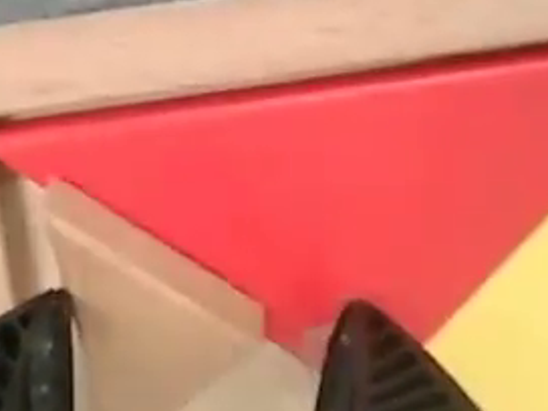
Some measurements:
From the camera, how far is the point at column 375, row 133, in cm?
Looks like 12.9 centimeters.
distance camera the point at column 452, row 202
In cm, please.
The point at column 452, row 202 sits about 13.6 centimeters away.
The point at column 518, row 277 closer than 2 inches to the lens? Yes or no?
no
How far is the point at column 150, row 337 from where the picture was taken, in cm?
Close to 13.3 centimeters.
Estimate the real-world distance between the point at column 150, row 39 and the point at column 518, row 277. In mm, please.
approx 65 millimeters
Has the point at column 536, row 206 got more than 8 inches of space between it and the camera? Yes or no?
no
